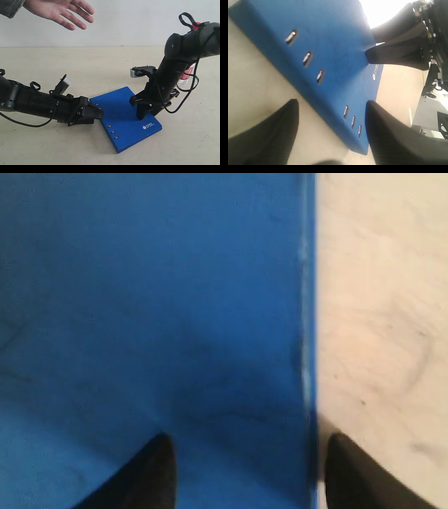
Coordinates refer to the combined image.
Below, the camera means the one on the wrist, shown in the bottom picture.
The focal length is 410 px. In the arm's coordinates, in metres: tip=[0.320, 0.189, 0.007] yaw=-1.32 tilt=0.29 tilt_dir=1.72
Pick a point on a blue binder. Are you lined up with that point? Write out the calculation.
Blue binder: pixel (196, 405)
Going straight down, the gripper lands at: (252, 461)
Error right in the picture ≈ -0.017 m
Error up in the picture ≈ 0.016 m
Picture right, in the arm's axes = (cos(yaw), sin(yaw)) = (cos(-1.32), sin(-1.32)) = (0.248, -0.969)
Picture up, in the arm's axes = (-sin(yaw), cos(yaw)) = (0.969, 0.248)
Move = error right * picture right + error up * picture up = -0.017 * (0.248, -0.969) + 0.016 * (0.969, 0.248) = (0.011, 0.020) m
Target = tip + move = (0.320, 0.189) + (0.011, 0.020) = (0.331, 0.209) m
Distance to move = sqrt(0.011^2 + 0.020^2) = 0.023 m
Lined up (within 0.02 m)? 0.023 >= 0.02, so no
